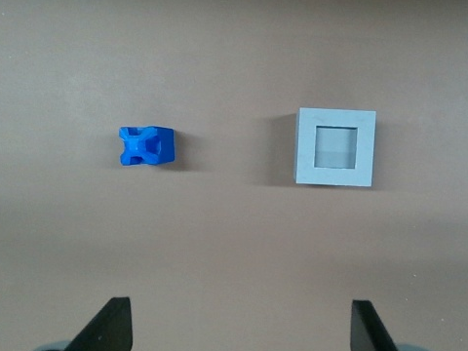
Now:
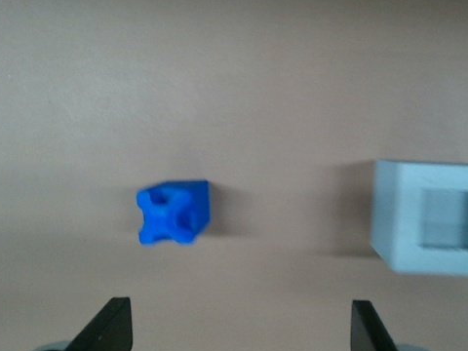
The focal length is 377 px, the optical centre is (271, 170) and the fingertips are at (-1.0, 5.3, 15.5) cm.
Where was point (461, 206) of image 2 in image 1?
[346, 139]
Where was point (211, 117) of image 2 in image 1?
[175, 82]
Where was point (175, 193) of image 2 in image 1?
[147, 129]
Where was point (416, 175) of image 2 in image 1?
[311, 115]
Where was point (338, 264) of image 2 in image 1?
[270, 192]
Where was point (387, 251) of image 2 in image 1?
[295, 172]
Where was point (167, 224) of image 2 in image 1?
[139, 149]
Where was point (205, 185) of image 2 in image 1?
[171, 131]
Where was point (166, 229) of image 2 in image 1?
[139, 152]
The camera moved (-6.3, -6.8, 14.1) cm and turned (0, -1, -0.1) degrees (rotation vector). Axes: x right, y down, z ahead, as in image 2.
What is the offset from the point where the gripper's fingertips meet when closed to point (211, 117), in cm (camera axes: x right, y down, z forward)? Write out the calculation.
In image 1: (175, 82)
Lens distortion: small
Without the rotation = (175, 82) rotated by (0, 1, 0.1) degrees = (182, 82)
Parallax in y = 82 - 117 = -35 px
Pixels from centre = 82 - 170 = -88 px
Depth = (focal length · move down - pixels from centre · move ahead) / parallax = (377 · (-6.8) - (-88) · 14.1) / (-35) = (-2563.6 - (-1240.8)) / (-35) = -1322.8 / (-35) = 37.8 cm
Right of the camera = (x - centre x) · depth / focal length = (211 - 271) · 37.8 / 377 = -6.0 cm
Down from the camera = (y - centre y) · depth / focal length = (117 - 170) · 37.8 / 377 = -5.3 cm
Offset = (right, down, depth) - fingertips = (-6.0, -5.3, 37.8) - (-1.0, 5.3, 15.5) = (-5.0, -10.6, 22.3) cm
If I closed now, would that point be between the fingertips? no
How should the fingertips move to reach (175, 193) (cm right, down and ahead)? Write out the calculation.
In image 1: (147, 129)
Lens distortion: small
Without the rotation = (147, 129) rotated by (0, 1, 0.1) degrees = (154, 129)
Parallax in y = 129 - 193 = -64 px
Pixels from centre = 129 - 170 = -41 px
Depth = (focal length · move down - pixels from centre · move ahead) / parallax = (377 · (-6.8) - (-41) · 14.1) / (-64) = (-2563.6 - (-578.1)) / (-64) = -1985.5 / (-64) = 31.0 cm
Right of the camera = (x - centre x) · depth / focal length = (175 - 271) · 31.0 / 377 = -7.9 cm
Down from the camera = (y - centre y) · depth / focal length = (193 - 170) · 31.0 / 377 = 1.9 cm
Offset = (right, down, depth) - fingertips = (-7.9, 1.9, 31.0) - (-1.0, 5.3, 15.5) = (-6.9, -3.4, 15.5) cm
If I closed now, would that point be between the fingertips? no
